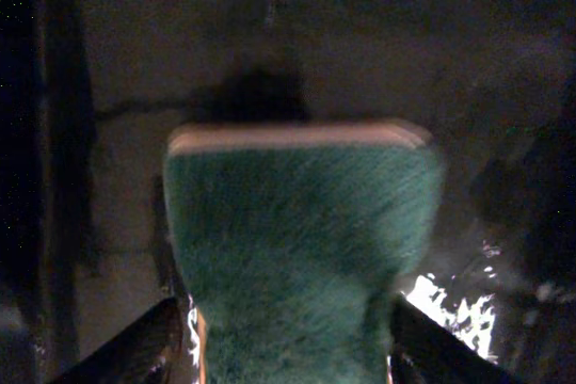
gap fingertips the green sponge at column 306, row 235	25 millimetres
